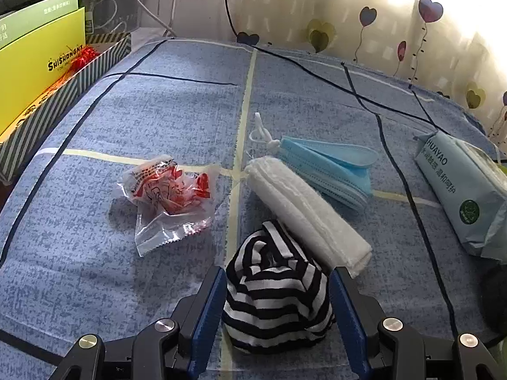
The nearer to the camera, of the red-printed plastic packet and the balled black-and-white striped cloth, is the balled black-and-white striped cloth.
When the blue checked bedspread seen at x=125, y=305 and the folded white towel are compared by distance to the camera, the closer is the blue checked bedspread.
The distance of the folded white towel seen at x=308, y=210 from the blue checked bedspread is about 4.8 inches.
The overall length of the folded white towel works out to 4.0 inches.
